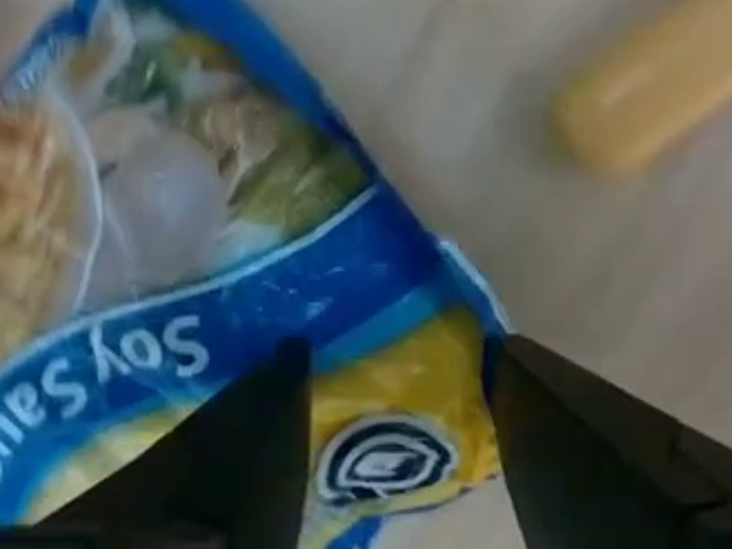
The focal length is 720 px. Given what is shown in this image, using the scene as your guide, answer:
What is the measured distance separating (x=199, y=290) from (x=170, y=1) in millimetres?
45

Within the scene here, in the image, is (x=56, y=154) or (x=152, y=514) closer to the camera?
(x=152, y=514)

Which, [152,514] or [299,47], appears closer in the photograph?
[152,514]

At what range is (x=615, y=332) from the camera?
12.8cm

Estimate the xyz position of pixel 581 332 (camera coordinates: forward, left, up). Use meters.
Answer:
(0.129, -0.038, -0.010)

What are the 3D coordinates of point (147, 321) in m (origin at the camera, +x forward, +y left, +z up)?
(0.110, 0.033, -0.007)

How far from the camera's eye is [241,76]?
10.9 centimetres

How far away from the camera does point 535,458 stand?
0.098m

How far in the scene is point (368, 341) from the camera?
4.18 inches

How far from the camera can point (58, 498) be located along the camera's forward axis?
0.383 feet

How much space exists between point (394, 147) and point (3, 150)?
0.066 meters

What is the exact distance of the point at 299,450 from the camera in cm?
8.8

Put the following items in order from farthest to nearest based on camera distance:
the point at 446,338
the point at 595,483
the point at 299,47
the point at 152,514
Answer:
the point at 299,47 > the point at 446,338 > the point at 595,483 > the point at 152,514

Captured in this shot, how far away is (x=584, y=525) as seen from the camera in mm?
84

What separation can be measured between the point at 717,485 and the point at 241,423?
0.047m

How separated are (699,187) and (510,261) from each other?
34 mm

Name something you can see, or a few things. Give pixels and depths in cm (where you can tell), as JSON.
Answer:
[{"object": "packet", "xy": [105, 303], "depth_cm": 11.1}, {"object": "yellow band", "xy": [406, 423]}]

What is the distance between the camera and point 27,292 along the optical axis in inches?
4.49
